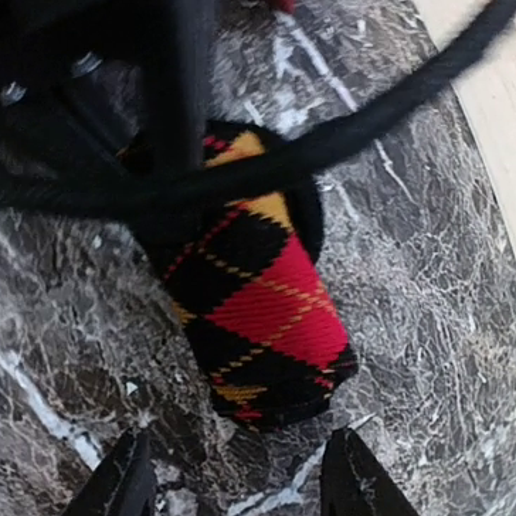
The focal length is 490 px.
Moving forward 0.02m along where it's aimed, does the hand stay short of the argyle sock @ <255, 299>?
Yes.

In the wrist view, how should the gripper be shifted to sit in line with the argyle sock @ <255, 299>? Answer in a sentence.
You'd go 0.005m to the right and 0.009m up.

